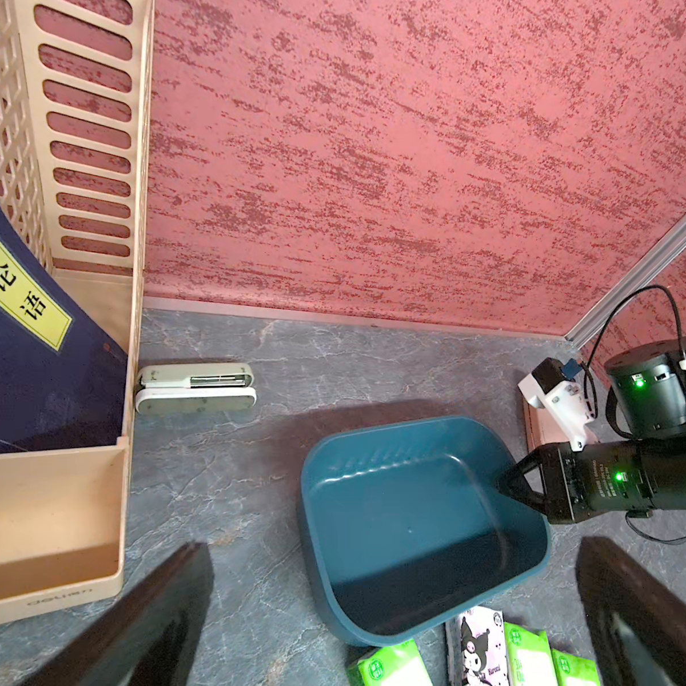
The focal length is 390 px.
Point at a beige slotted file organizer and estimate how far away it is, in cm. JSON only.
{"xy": [1, 91], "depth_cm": 25.6}
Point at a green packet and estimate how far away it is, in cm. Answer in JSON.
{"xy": [394, 658], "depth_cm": 30.5}
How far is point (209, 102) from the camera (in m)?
0.350
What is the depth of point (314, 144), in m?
0.408
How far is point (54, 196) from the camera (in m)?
0.356
